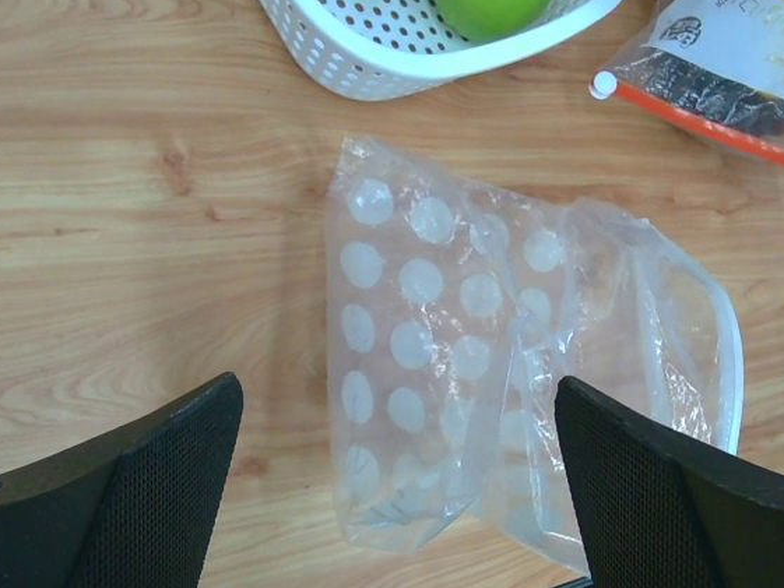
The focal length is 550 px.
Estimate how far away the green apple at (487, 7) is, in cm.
34.4
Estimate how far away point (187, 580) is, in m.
0.111
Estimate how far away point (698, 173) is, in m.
0.449
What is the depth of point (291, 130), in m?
0.327
